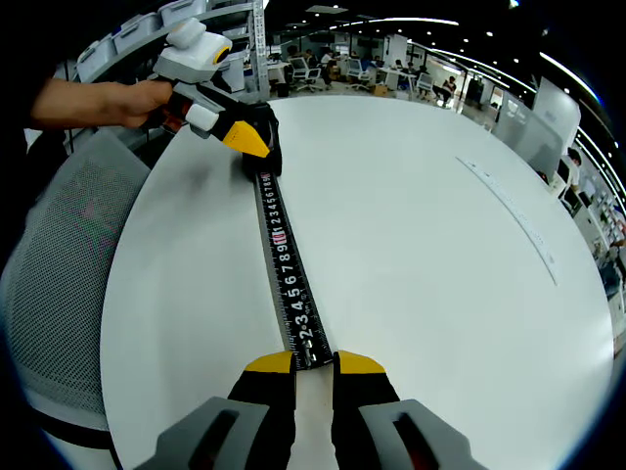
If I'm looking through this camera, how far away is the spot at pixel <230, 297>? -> around 0.149 metres
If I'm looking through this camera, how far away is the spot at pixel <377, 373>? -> around 0.078 metres
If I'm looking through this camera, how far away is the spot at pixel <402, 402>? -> around 0.052 metres
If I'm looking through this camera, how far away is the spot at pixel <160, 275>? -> around 0.157 metres
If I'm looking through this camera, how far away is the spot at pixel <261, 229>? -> around 0.184 metres
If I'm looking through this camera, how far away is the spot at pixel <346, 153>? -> around 0.276 metres
